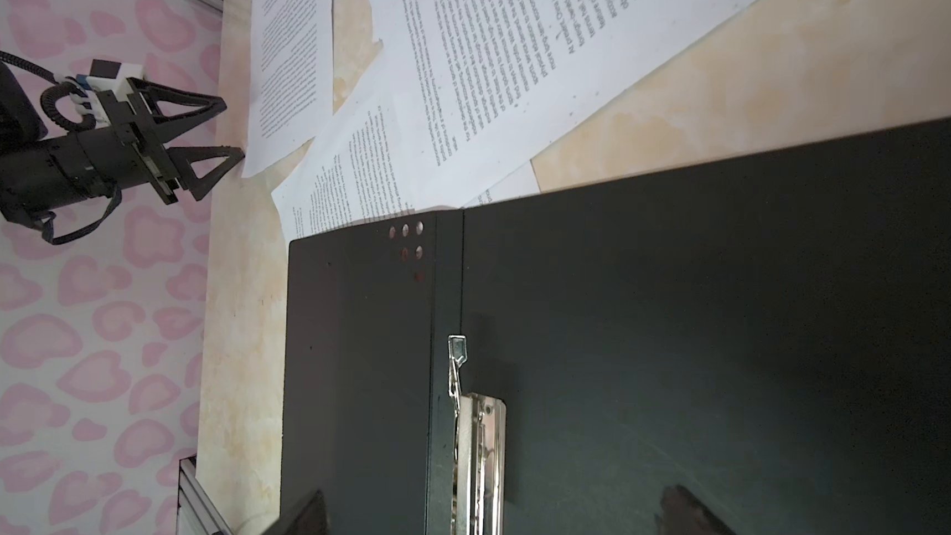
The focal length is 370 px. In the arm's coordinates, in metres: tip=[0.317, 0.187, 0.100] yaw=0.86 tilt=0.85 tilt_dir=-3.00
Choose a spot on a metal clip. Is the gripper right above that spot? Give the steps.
Metal clip: pixel (479, 410)
Going straight down, the gripper lands at: (620, 430)
Offset right in the picture ≈ -0.080 m
Offset up in the picture ≈ -0.003 m
Picture right, in the arm's axes = (cos(yaw), sin(yaw)) = (cos(0.86), sin(0.86)) = (0.652, 0.758)
Picture up, in the arm's axes = (-sin(yaw), cos(yaw)) = (-0.758, 0.652)
Move = offset right * picture right + offset up * picture up = -0.080 * (0.652, 0.758) + (-0.003) * (-0.758, 0.652) = (-0.050, -0.063) m
New position = tip + move = (0.317, 0.187) + (-0.050, -0.063) = (0.267, 0.124) m
Distance to move = sqrt((-0.050)^2 + (-0.063)^2) = 0.080 m
Lined up (within 0.02 m)? 0.080 >= 0.02, so no
